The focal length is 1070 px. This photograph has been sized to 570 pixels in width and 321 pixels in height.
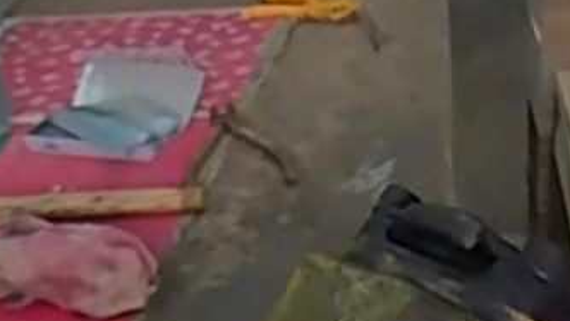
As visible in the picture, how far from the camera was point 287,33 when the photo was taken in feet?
3.748

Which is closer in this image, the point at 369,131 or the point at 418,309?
the point at 418,309

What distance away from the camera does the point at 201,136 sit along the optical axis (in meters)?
0.928

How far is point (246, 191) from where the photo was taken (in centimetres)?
84.0

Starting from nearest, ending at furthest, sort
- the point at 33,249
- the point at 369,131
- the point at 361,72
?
the point at 33,249, the point at 369,131, the point at 361,72

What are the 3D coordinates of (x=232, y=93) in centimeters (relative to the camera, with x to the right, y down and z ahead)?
(-4.9, -6.3, 99.7)

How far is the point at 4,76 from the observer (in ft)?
3.470

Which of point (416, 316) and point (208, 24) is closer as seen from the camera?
point (416, 316)

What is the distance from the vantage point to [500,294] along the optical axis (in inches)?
7.16

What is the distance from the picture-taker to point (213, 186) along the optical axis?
84.1 cm

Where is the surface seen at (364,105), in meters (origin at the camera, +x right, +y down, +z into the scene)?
(0.071, -0.049, 0.940)

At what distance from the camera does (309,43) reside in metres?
1.113

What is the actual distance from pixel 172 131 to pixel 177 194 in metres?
0.129

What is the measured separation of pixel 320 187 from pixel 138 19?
1.576ft

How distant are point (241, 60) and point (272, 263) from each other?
1.251 ft

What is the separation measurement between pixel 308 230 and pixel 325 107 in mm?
223

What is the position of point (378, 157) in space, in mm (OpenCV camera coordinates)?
(76, -3, 859)

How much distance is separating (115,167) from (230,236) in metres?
0.177

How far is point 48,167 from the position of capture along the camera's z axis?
92.2 centimetres

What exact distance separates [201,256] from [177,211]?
2.71 inches

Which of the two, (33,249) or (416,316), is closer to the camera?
(416,316)

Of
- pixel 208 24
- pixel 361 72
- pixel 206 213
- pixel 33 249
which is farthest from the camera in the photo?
pixel 208 24

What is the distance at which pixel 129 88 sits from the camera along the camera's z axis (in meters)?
0.998
